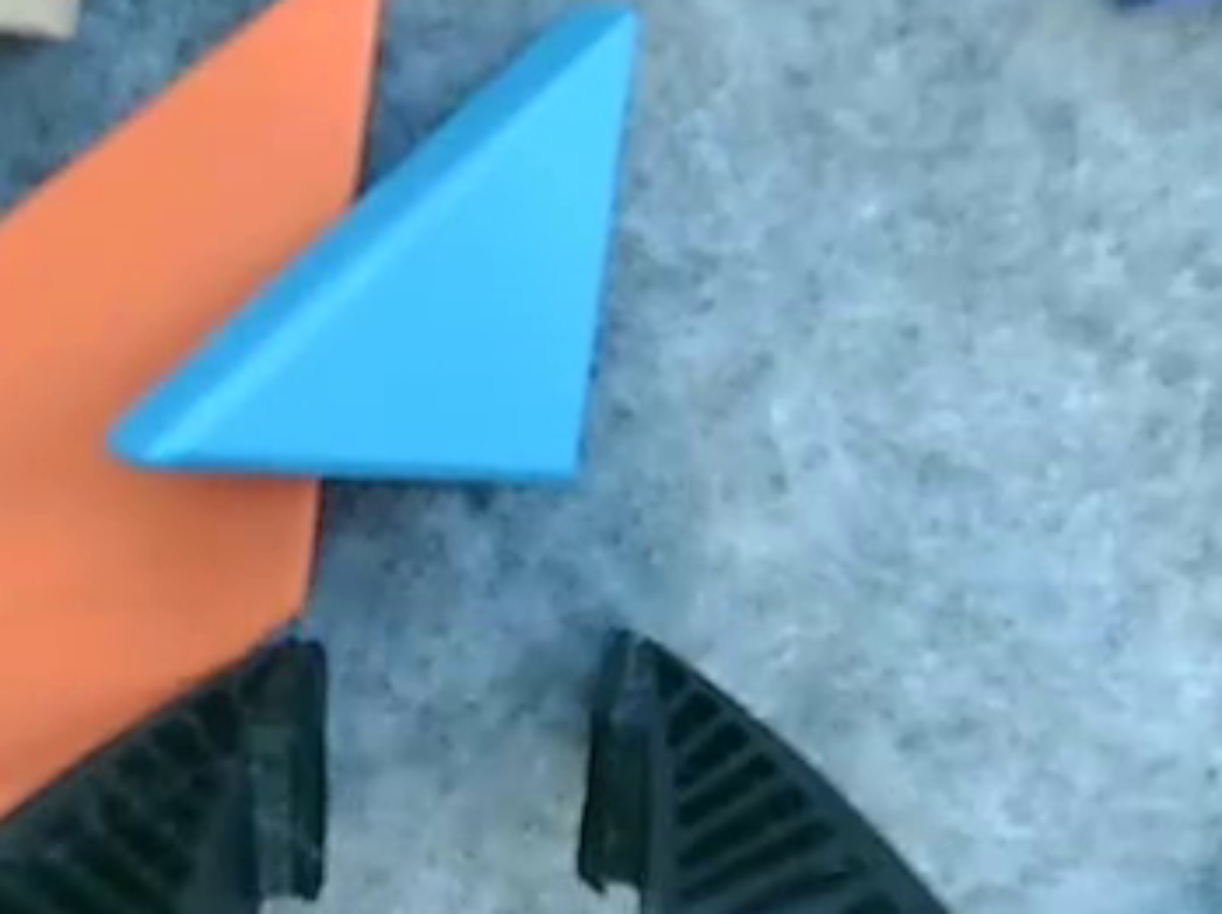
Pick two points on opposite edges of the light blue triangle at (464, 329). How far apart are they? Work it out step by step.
Physical size ≈ 2.4 cm
Opposite edges: (351, 207), (579, 454)
Size in the image = √((579 − 351)² + (454 − 207)²) = 336 px
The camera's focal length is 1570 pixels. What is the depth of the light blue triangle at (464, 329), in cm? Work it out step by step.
Depth = focal length × physical size ÷ size in the image = 1570 × 2.4 ÷ 336 = 11.2 cm
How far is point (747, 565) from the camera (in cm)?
12.2
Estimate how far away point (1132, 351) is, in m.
0.122
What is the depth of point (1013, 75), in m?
0.118
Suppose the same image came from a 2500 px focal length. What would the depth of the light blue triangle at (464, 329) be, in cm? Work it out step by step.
Depth = focal length × physical size ÷ size in the image = 2500 × 2.4 ÷ 336 = 17.9 cm
